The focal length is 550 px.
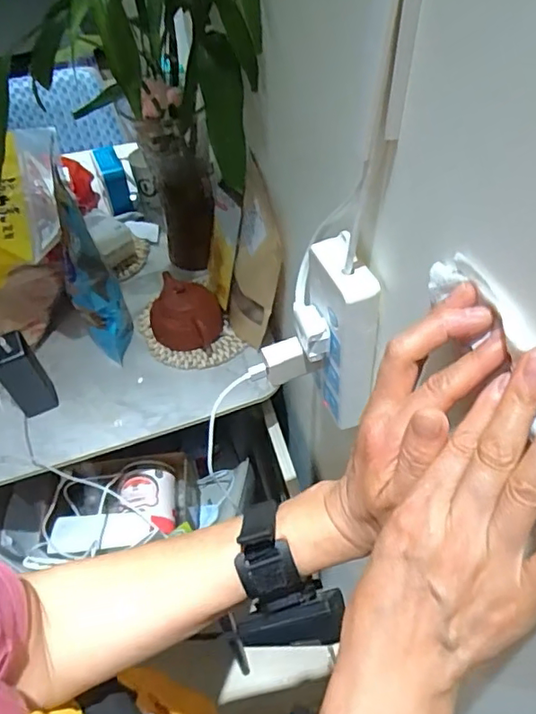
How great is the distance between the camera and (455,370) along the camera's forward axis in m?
0.284

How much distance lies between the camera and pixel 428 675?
24.8cm

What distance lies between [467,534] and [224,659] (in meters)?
1.169

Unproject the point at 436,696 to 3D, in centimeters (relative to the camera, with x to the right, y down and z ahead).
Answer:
(7.7, 15.5, 24.8)

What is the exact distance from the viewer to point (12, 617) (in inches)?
12.11

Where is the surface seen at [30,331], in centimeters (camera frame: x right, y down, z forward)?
(-36.5, -3.9, 85.9)

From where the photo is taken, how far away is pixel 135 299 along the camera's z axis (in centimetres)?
95.7

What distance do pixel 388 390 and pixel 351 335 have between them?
0.157 meters

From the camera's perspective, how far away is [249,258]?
784mm

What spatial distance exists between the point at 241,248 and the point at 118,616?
55.3cm

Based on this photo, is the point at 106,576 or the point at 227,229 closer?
the point at 106,576

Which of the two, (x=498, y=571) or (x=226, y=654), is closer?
(x=498, y=571)

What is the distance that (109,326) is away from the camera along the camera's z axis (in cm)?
81.6

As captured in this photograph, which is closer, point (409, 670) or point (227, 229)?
point (409, 670)

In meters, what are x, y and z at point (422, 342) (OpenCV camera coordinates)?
(0.083, -0.008, 0.294)

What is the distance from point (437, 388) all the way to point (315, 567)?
0.460 ft

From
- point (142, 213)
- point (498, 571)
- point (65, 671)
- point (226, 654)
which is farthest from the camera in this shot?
point (226, 654)

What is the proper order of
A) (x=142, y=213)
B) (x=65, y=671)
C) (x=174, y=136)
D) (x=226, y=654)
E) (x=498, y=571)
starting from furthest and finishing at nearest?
(x=226, y=654), (x=142, y=213), (x=174, y=136), (x=65, y=671), (x=498, y=571)

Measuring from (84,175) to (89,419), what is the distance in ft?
1.806

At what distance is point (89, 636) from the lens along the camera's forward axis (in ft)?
1.116

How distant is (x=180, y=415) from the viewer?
0.808 meters

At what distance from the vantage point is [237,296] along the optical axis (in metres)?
0.828

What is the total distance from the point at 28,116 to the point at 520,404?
1.315 metres
